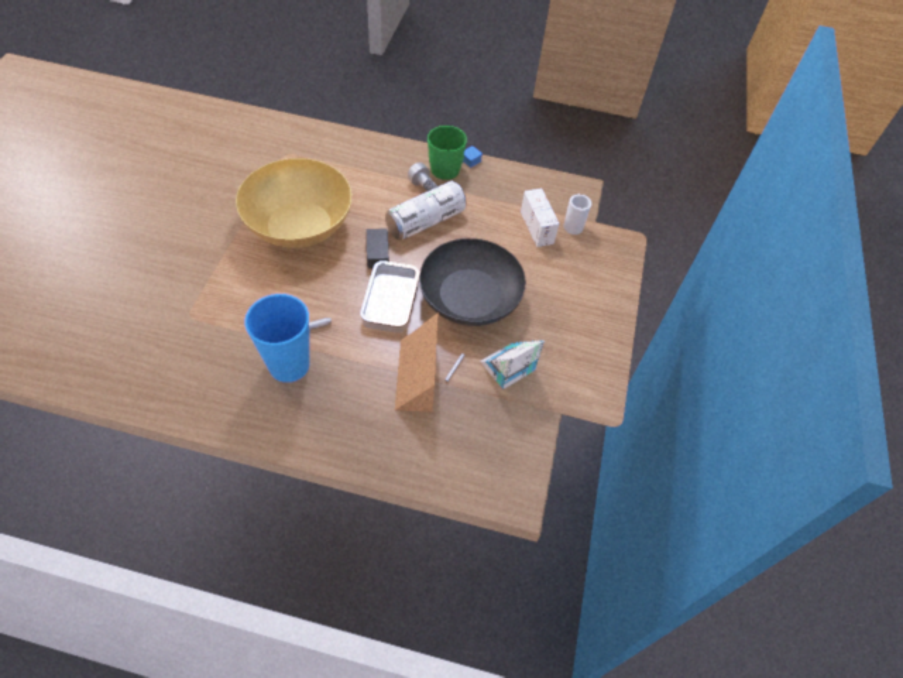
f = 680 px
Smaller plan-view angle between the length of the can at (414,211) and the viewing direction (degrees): 50
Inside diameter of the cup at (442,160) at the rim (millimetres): 64
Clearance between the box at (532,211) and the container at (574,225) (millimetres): 30
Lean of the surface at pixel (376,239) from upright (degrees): 90
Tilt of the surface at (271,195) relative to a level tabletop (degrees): 49
